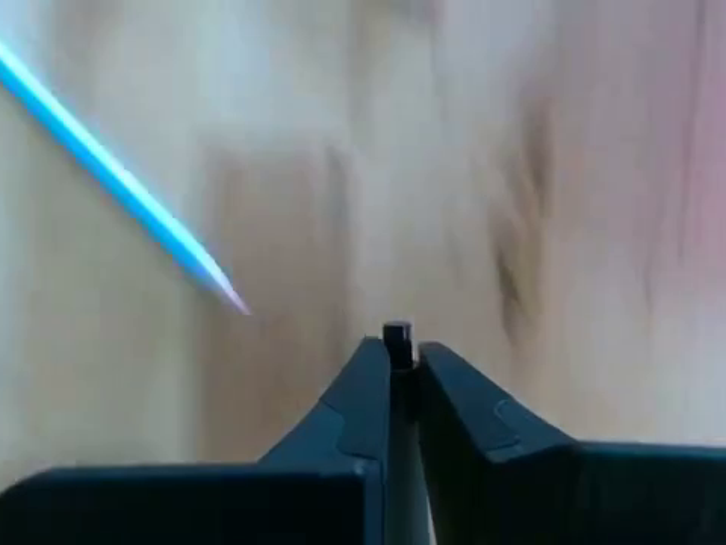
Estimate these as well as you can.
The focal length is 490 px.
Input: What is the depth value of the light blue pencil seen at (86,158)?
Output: 5.1 inches.
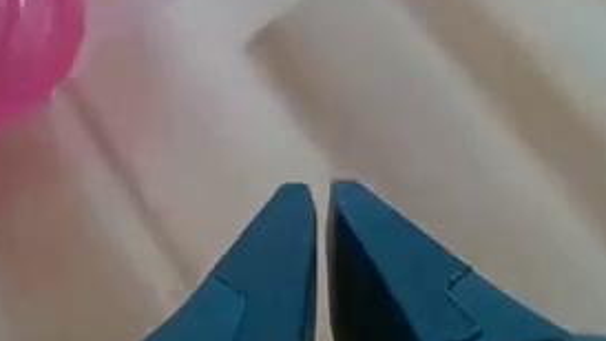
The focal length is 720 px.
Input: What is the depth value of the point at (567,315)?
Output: 7.2 inches.
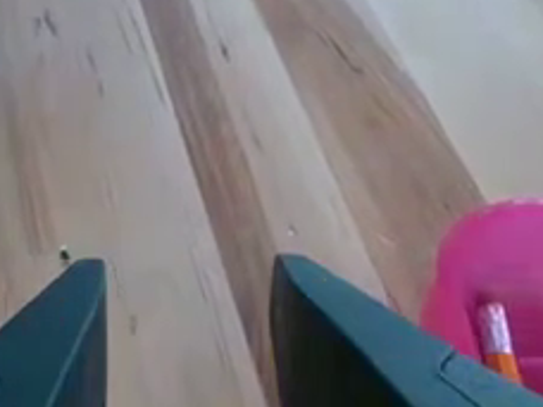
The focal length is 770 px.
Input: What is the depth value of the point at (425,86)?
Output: 11.4 inches.
